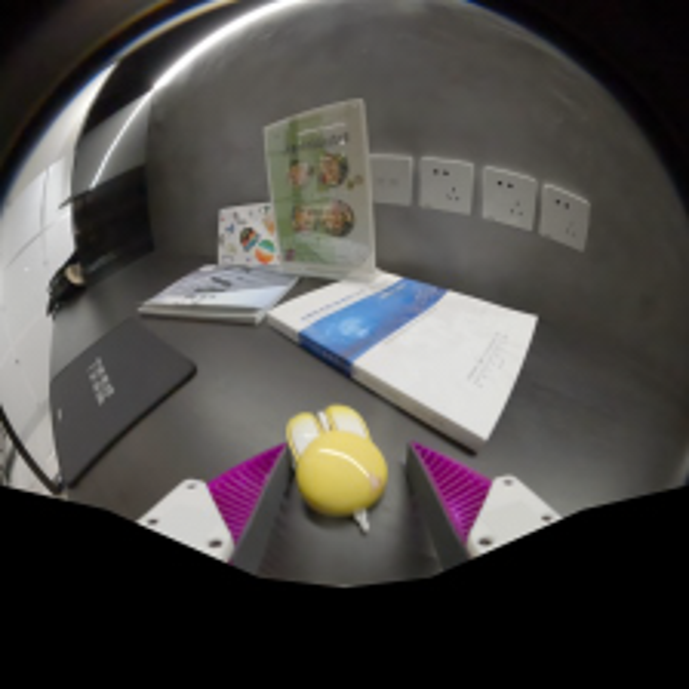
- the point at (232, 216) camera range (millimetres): 565
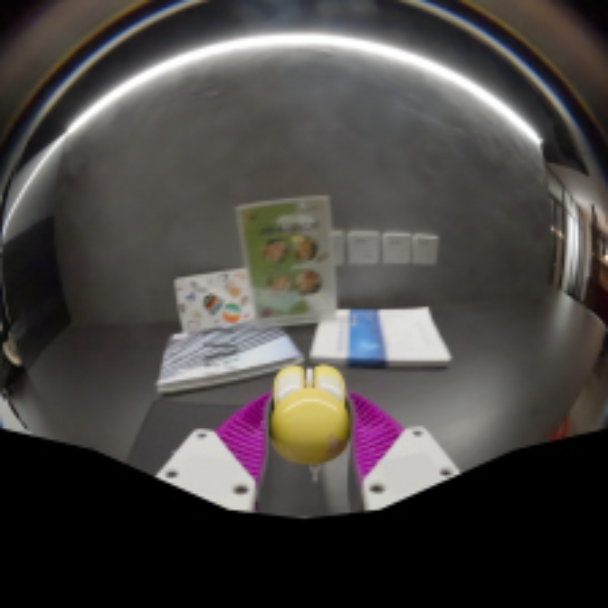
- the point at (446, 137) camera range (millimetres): 508
